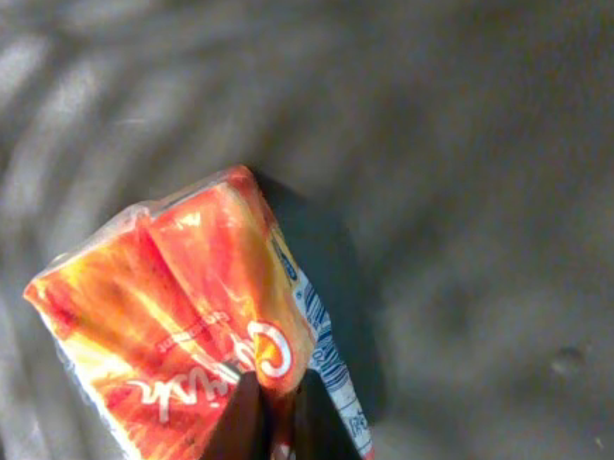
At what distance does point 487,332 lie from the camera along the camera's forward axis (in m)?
0.105

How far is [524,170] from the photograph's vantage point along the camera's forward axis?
3.88 inches

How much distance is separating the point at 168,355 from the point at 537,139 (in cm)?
9.1

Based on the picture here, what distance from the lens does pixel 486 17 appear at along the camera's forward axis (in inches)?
3.71

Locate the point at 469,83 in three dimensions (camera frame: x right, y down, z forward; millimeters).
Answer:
(34, -30, 97)

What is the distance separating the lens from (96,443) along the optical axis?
0.124 meters

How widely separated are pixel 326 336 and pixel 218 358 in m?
0.025

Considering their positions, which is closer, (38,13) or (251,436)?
(251,436)

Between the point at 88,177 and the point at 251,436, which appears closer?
the point at 251,436

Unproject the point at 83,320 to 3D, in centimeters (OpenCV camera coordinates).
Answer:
(-5.0, 2.0, 9.9)

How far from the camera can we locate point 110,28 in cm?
10.2

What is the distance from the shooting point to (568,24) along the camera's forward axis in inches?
3.66

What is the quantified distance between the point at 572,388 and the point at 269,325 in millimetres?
72

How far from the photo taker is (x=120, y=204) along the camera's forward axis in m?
0.110

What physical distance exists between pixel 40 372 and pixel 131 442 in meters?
0.041

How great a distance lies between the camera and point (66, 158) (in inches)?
4.33

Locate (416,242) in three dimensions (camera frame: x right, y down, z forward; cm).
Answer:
(2.4, 0.3, 10.4)

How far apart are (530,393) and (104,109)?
0.119 metres

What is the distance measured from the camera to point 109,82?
10.5cm

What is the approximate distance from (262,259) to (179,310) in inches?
0.91

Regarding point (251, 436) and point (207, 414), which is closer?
point (251, 436)
